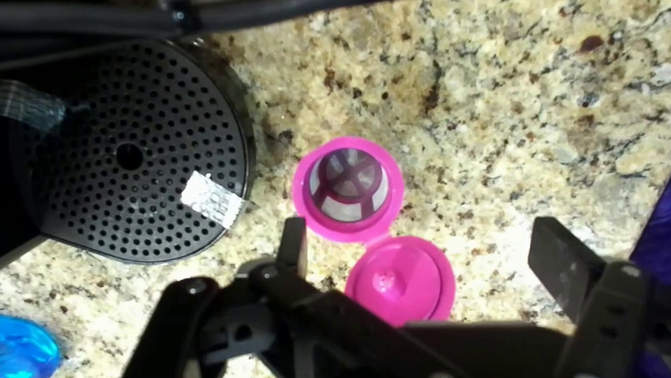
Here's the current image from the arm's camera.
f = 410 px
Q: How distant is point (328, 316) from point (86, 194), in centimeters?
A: 17.9 centimeters
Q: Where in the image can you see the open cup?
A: (349, 185)
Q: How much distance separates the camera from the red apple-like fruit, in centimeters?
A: Not in this picture
